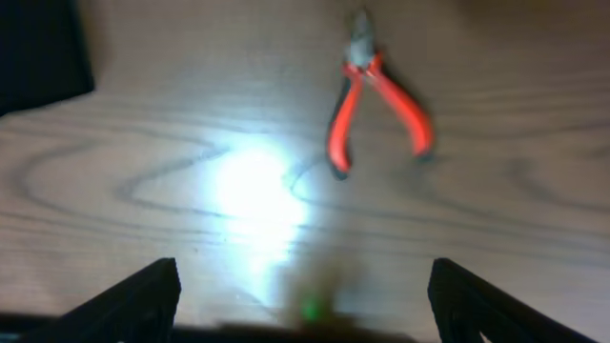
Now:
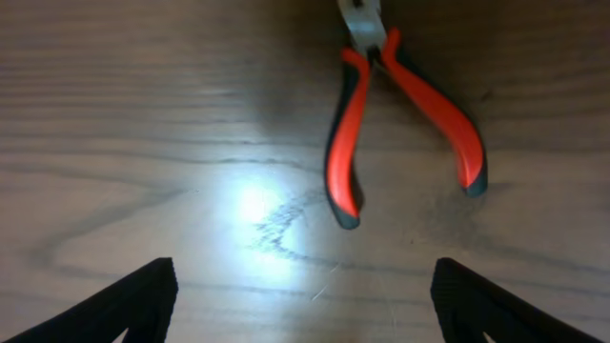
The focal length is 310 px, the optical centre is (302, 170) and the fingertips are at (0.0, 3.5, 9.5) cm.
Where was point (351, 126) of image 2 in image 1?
[346, 113]
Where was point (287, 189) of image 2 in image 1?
[300, 152]
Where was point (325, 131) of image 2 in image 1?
[329, 115]
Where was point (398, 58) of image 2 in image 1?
[381, 71]
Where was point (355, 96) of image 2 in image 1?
[350, 94]
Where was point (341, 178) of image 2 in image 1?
[338, 147]
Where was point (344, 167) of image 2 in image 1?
[340, 139]
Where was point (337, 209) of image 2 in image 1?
[334, 166]
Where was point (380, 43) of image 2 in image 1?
[370, 61]
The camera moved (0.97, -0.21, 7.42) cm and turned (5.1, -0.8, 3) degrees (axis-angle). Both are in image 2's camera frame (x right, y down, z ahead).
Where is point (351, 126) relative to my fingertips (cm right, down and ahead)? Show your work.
Same point in image 1: (346, 113)
Lens distortion: small
Without the rotation = (346, 113) rotated by (-5.1, 0.8, -3) degrees = (348, 139)
Shift in y = 139 − 126 = 13 px
Pixels from centre = 139 − 170 = -31 px
Depth = (focal length × move down − pixels from centre × move ahead) ÷ shift = (310 × (-0.21) − (-31) × 7.42) ÷ 13 = (-65.1 − (-230.02)) ÷ 13 = 164.92 ÷ 13 = 12.7 cm
Right of the camera = (x − centre x) × depth ÷ focal length = (351 − 302) × 12.7 ÷ 310 = 2.0 cm
Down from the camera = (y − centre y) × depth ÷ focal length = (126 − 170) × 12.7 ÷ 310 = -1.8 cm
From the fingertips = (right, down, depth) − fingertips = (2.0, -1.8, 12.7) − (0.0, 3.5, 9.5) = (2.0, -5.3, 3.2) cm
Between the fingers? no
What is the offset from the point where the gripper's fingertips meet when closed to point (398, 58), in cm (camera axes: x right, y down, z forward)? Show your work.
Same point in image 1: (381, 71)
Lens distortion: small
Without the rotation = (381, 71) rotated by (-5.1, 0.8, -3) degrees = (379, 96)
Shift in y = 96 − 58 = 38 px
Pixels from centre = 96 − 170 = -74 px
Depth = (focal length × move down − pixels from centre × move ahead) ÷ shift = (310 × (-0.21) − (-74) × 7.42) ÷ 38 = (-65.1 − (-549.08)) ÷ 38 = 483.98 ÷ 38 = 12.7 cm
Right of the camera = (x − centre x) × depth ÷ focal length = (398 − 302) × 12.7 ÷ 310 = 3.9 cm
Down from the camera = (y − centre y) × depth ÷ focal length = (58 − 170) × 12.7 ÷ 310 = -4.6 cm
From the fingertips = (right, down, depth) − fingertips = (3.9, -4.6, 12.7) − (0.0, 3.5, 9.5) = (3.9, -8.1, 3.2) cm
Between the fingers? no
